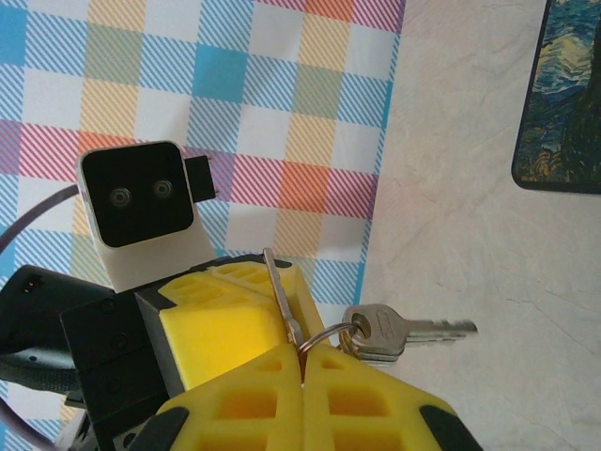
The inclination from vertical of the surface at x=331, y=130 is 0 deg.
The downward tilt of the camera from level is 11 deg.
